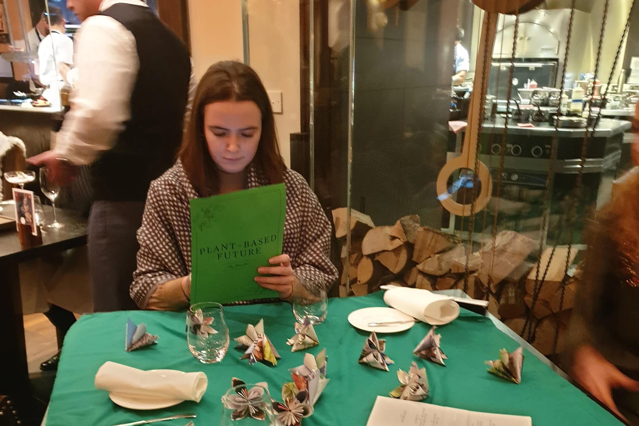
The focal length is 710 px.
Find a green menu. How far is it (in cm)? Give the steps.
Location: (235, 242)
Edges: (208, 301), (262, 187)
Apparent size = sqrt((262 - 208)^2 + (301 - 187)^2) = 126 px
True size ≈ 30.0 cm
Distance from the camera = focal length * true size / apparent size = 710 * 30.0 / 126 = 169.0 cm
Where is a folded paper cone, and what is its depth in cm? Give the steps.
Location: (150, 382)
Edges: (95, 377), (205, 388)
Apparent size = sqrt((205 - 95)^2 + (388 - 377)^2) = 111 px
True size ≈ 21.7 cm
Distance from the camera = focal length * true size / apparent size = 710 * 21.7 / 111 = 138.8 cm
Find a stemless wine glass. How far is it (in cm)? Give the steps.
Location: (207, 332)
Edges: (203, 301), (211, 363)
Apparent size = sqrt((211 - 203)^2 + (363 - 301)^2) = 63 px
True size ≈ 13.3 cm
Distance from the camera = focal length * true size / apparent size = 710 * 13.3 / 63 = 149.9 cm
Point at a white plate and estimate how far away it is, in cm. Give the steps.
Location: (144, 401)
Edges: (112, 400), (183, 400)
Apparent size = 183 - 112 = 71 px
True size ≈ 13.9 cm
Distance from the camera = focal length * true size / apparent size = 710 * 13.9 / 71 = 139.0 cm
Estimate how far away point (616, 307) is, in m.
1.757
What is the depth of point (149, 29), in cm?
221.9
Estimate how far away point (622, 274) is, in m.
1.737
